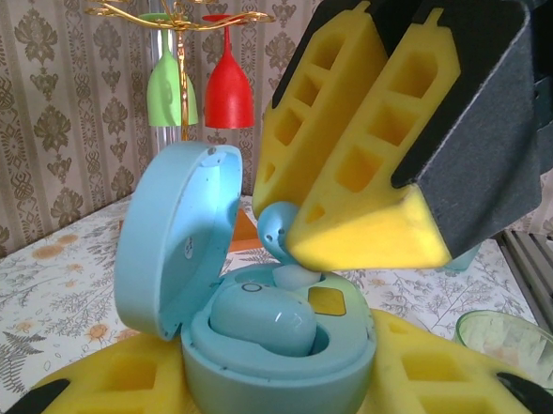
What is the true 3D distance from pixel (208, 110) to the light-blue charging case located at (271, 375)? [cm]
Estimated: 57.1 centimeters.
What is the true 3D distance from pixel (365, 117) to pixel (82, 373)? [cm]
Estimated: 7.7 centimeters.
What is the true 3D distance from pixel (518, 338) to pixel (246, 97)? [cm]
Estimated: 47.9 centimeters.
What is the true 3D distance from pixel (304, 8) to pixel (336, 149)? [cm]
Estimated: 68.7 centimeters.
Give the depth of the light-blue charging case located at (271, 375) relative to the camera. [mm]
About 61 millimeters from the camera.
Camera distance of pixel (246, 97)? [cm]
About 59.3 centimeters.
